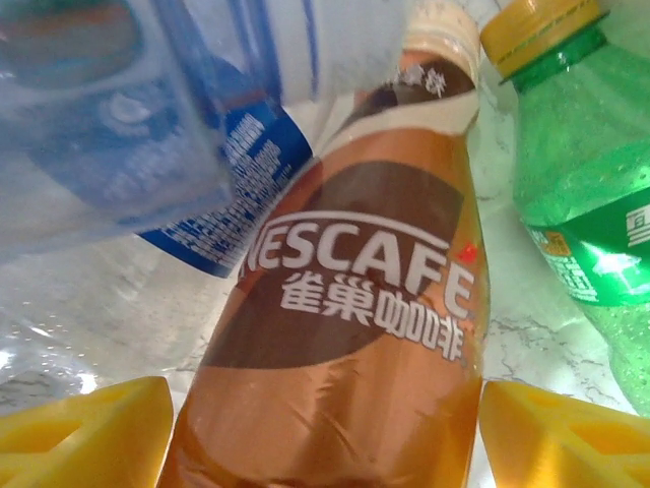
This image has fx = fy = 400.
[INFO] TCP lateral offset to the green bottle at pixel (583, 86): right: 7.3 centimeters
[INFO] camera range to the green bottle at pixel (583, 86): 11.4 centimeters
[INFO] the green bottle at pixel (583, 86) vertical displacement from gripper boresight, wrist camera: up: 6.6 centimeters
